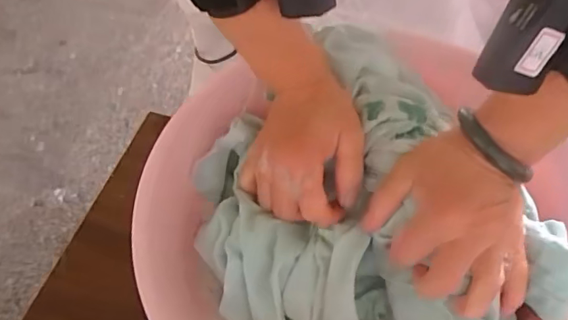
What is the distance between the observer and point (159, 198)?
39.1 centimetres

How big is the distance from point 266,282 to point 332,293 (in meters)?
0.051

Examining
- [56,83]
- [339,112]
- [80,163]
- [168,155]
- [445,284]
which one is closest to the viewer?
[445,284]

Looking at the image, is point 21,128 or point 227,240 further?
point 21,128

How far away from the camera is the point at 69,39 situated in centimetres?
109.7

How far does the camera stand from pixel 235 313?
0.366 metres

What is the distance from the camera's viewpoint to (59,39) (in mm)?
1101

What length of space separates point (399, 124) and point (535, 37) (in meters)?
0.136

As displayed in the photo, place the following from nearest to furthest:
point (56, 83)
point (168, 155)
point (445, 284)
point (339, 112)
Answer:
point (445, 284), point (339, 112), point (168, 155), point (56, 83)

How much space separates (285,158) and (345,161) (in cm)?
4.5

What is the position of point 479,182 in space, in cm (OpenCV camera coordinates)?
(13.0, 1.5, 31.4)

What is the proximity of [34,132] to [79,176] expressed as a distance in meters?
0.143

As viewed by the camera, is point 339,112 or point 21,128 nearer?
point 339,112

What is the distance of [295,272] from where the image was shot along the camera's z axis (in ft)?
1.193

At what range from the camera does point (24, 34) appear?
3.743ft

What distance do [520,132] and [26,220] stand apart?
824 millimetres

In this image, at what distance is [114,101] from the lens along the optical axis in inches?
38.67

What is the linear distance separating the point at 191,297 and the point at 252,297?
0.170 feet

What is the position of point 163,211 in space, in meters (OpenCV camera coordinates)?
(-0.096, 0.042, 0.392)

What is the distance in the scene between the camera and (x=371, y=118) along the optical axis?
1.237 feet

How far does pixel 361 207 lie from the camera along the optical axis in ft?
1.249

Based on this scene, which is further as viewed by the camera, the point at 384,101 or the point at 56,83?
the point at 56,83

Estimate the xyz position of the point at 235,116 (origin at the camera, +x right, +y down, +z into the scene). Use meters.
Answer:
(-0.043, -0.038, 0.443)
